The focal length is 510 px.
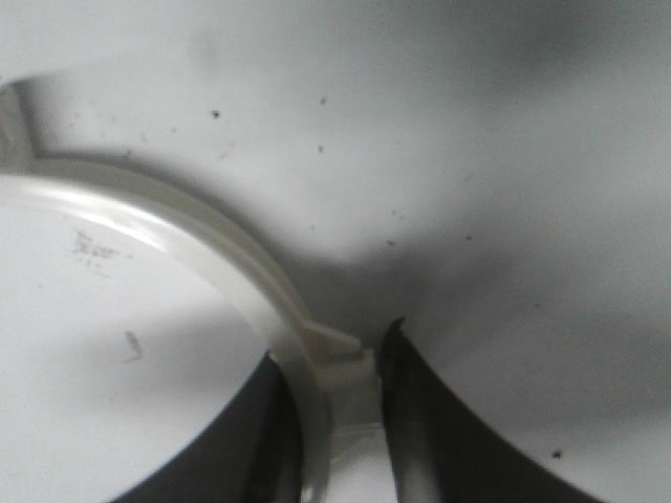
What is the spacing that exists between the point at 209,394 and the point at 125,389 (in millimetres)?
21

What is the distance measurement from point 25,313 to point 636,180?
14.4 cm

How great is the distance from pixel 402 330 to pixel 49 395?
0.09 m

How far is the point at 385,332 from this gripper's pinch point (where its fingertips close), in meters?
0.02

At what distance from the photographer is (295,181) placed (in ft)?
0.38

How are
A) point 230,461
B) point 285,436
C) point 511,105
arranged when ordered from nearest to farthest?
1. point 230,461
2. point 285,436
3. point 511,105

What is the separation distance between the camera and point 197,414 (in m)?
0.13

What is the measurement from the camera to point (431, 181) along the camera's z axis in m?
0.12

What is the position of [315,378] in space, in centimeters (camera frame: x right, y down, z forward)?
(-0.4, 3.0, 11.0)

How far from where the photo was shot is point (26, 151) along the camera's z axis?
0.11m

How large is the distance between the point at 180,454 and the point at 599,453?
0.370 ft

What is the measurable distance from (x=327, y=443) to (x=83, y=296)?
0.217 ft

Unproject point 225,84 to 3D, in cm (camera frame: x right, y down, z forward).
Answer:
(-2.2, -3.3, 10.9)

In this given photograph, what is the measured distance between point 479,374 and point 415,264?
0.110ft

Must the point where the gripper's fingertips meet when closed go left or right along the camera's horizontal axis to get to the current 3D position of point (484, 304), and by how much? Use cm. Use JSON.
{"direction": "right", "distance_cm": 3.4}

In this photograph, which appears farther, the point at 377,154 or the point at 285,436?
the point at 377,154

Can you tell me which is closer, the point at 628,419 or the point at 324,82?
the point at 324,82

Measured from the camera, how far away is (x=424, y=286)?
12.3cm

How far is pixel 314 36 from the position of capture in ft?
0.35

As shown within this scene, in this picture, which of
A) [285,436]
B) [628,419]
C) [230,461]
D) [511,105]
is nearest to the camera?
[230,461]

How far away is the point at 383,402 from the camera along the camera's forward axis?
114 mm

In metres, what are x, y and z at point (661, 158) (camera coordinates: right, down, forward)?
(0.073, -0.018, 0.115)

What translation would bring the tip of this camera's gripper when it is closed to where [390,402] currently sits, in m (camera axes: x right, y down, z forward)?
(0.009, 0.002, -0.009)

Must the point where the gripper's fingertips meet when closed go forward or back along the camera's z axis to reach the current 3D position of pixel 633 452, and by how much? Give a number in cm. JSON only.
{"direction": "forward", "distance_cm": 1.9}

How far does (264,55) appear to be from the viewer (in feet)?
0.35

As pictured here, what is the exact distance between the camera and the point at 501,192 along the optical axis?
0.383 feet

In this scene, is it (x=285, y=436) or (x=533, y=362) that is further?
(x=533, y=362)
